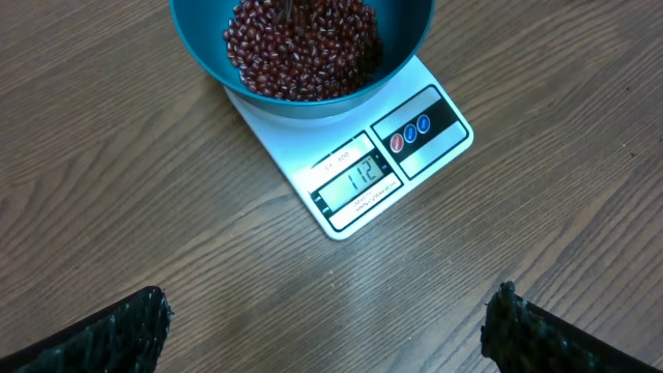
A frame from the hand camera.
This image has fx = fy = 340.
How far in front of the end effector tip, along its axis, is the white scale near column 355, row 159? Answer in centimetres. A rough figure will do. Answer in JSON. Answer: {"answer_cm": 19}
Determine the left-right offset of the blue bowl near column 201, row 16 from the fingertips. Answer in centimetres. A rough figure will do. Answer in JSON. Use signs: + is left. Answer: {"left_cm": 9}
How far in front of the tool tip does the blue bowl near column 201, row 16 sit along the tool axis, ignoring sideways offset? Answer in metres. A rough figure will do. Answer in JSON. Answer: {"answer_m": 0.19}
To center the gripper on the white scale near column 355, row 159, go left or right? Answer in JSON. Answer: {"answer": "right"}
